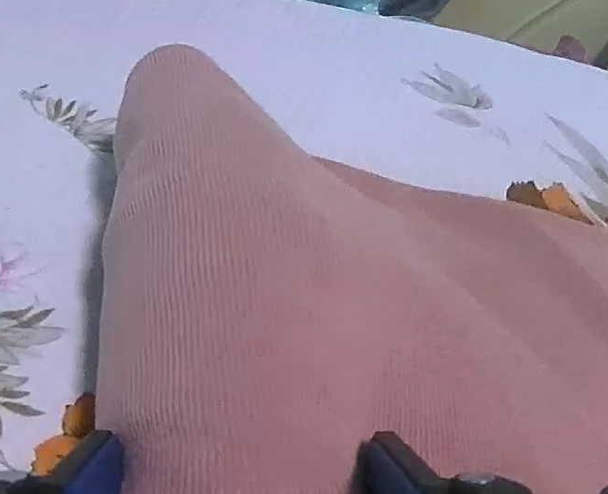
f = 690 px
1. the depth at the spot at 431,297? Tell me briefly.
0.207 m, roughly.
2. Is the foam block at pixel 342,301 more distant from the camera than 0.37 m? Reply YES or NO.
I don't see a foam block.
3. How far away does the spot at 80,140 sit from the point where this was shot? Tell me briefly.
Maybe 0.279 m.
